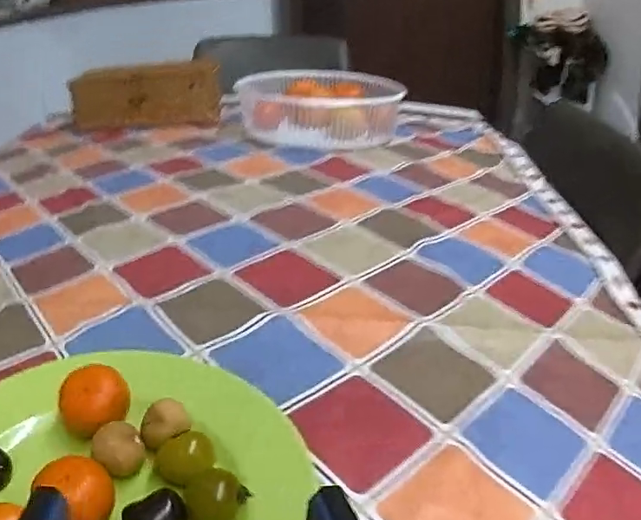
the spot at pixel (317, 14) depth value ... 213.3 centimeters
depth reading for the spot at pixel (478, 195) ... 63.6 centimeters
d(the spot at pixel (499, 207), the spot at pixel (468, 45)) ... 187.1 centimeters
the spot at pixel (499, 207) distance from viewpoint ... 60.5 centimeters
